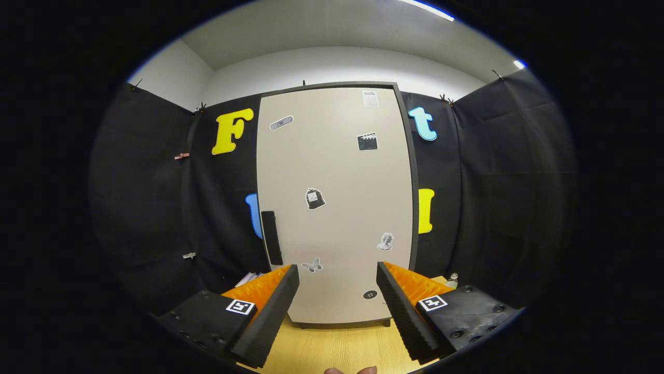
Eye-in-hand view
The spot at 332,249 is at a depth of 39.0 cm.
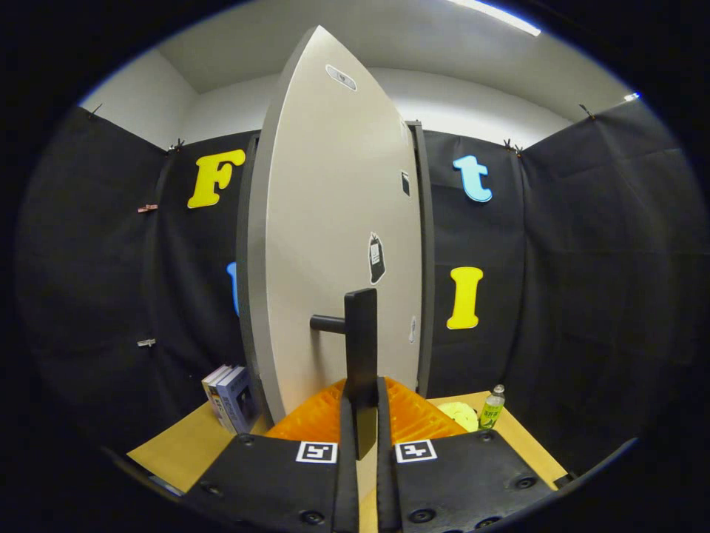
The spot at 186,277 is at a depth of 84.8 cm.
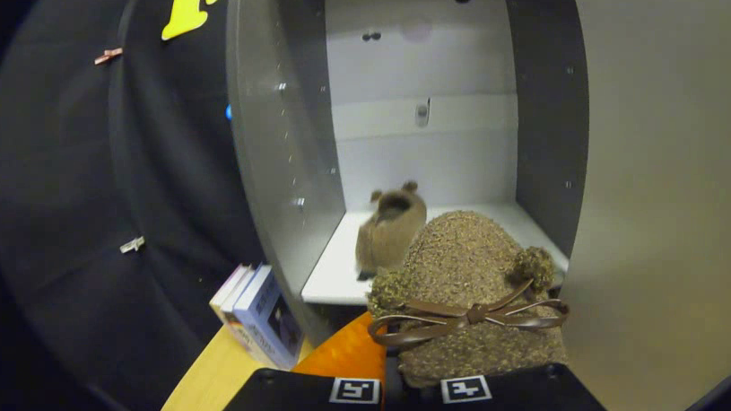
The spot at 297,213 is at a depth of 37.8 cm.
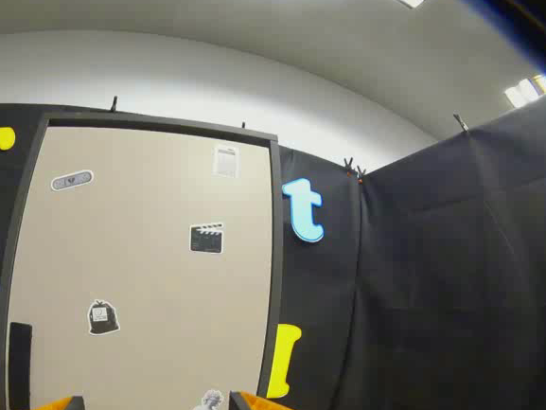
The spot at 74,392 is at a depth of 26.2 cm.
